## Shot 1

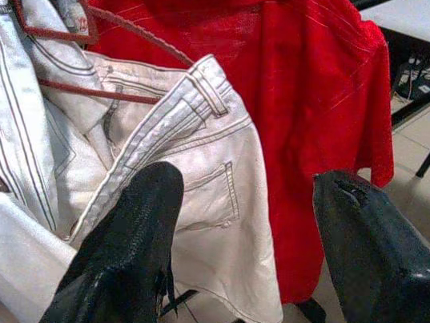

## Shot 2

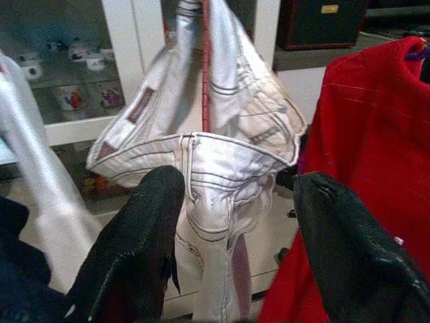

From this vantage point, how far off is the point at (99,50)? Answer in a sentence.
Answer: The depth at the point at (99,50) is 76.0 centimetres.
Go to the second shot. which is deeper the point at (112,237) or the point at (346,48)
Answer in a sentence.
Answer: Comparing how far the point at (112,237) and the point at (346,48) are from the camera, the farther is the point at (346,48).
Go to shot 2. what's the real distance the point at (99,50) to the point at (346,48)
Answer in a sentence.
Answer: The point at (99,50) and the point at (346,48) are 80.4 centimetres apart.
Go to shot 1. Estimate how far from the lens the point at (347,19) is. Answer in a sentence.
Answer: From the lens, the point at (347,19) is about 31.1 centimetres away.
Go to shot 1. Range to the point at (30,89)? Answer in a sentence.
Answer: In camera coordinates, the point at (30,89) has a depth of 28.0 centimetres.
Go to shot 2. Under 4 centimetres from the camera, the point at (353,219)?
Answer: No.
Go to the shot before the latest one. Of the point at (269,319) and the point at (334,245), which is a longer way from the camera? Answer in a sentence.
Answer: Comparing the point at (334,245) and the point at (269,319), the more distant object is the point at (269,319).
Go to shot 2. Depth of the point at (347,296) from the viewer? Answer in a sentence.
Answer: The depth at the point at (347,296) is 6.6 centimetres.
